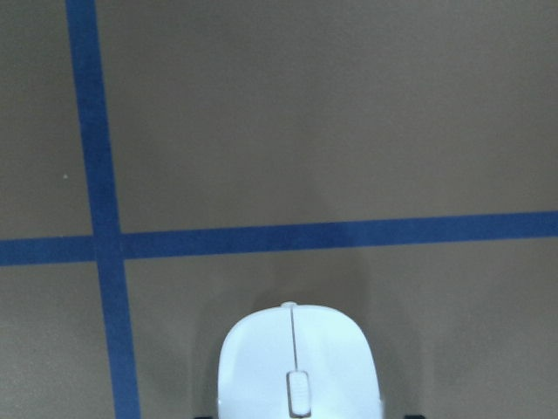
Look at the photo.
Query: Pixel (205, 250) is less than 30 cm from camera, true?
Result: yes
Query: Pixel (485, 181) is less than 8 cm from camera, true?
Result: no
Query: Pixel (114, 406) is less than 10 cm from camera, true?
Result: no
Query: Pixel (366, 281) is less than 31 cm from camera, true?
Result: yes
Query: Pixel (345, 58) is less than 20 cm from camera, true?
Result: yes
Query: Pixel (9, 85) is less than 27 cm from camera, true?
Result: yes
